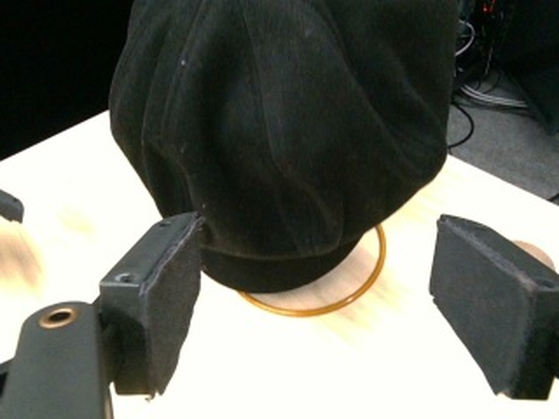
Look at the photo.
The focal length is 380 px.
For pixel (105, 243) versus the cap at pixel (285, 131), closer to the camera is the cap at pixel (285, 131).
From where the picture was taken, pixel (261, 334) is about 0.312 meters away.
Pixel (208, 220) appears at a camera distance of 0.205 meters.
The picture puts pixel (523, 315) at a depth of 0.068 meters.
